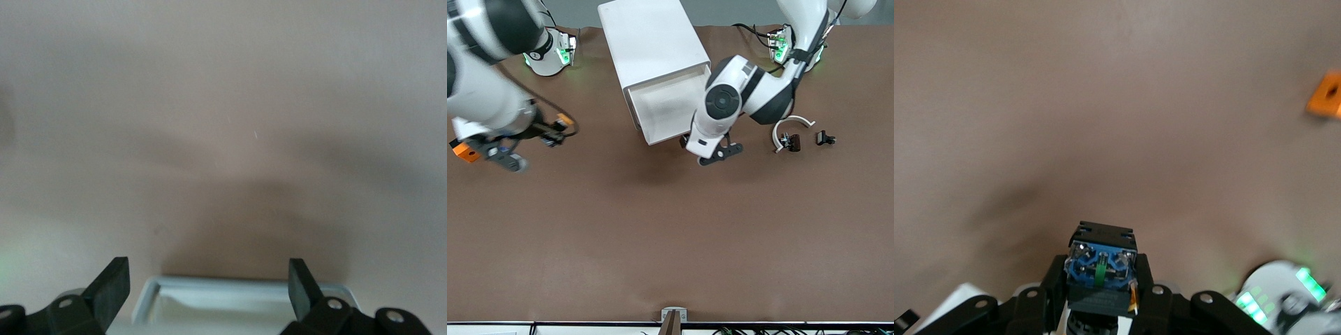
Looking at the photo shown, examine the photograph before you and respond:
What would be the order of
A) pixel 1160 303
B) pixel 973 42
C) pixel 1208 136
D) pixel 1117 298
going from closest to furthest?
1. pixel 1160 303
2. pixel 1117 298
3. pixel 973 42
4. pixel 1208 136

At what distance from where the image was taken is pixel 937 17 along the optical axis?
1.453ft

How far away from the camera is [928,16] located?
0.441 metres

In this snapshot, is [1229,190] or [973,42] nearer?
[973,42]

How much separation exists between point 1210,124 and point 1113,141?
0.197 metres

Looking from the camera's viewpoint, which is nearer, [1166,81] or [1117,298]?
[1117,298]

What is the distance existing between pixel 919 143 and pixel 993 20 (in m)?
0.266

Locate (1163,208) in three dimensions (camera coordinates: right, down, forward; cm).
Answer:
(10.1, 9.0, 59.7)

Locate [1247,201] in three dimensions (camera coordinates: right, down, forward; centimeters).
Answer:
(29.5, 7.6, 61.0)

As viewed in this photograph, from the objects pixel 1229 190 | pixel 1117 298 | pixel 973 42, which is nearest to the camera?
pixel 1117 298

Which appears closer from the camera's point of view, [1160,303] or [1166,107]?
[1160,303]

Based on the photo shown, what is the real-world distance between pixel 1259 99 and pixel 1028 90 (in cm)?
44.3

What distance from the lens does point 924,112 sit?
489mm

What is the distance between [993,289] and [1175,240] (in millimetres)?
442

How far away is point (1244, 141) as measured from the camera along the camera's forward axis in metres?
0.561

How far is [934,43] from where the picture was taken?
0.454 meters

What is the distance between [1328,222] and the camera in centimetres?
64.9

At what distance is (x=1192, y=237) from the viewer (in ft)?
2.066

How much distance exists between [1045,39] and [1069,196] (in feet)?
0.981

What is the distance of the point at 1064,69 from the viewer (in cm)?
48.6

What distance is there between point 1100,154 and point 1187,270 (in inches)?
14.42

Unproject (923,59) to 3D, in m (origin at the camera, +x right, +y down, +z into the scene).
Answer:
(-0.330, -0.184, 0.461)

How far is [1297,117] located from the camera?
554 mm
